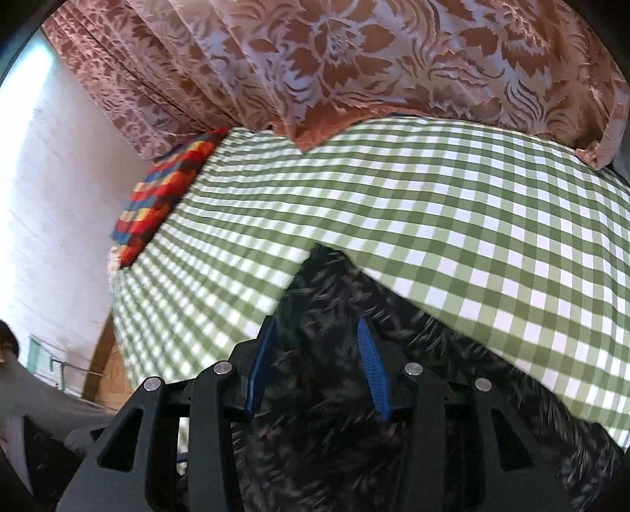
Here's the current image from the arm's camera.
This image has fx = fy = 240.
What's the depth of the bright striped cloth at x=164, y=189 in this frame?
Approximately 0.469 m.
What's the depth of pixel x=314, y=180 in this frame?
Approximately 0.298 m.
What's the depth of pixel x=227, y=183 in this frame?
Approximately 0.429 m.
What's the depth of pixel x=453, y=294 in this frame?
Approximately 0.160 m.
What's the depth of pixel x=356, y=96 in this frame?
Approximately 0.335 m.
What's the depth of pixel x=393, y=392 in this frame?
Approximately 0.066 m.
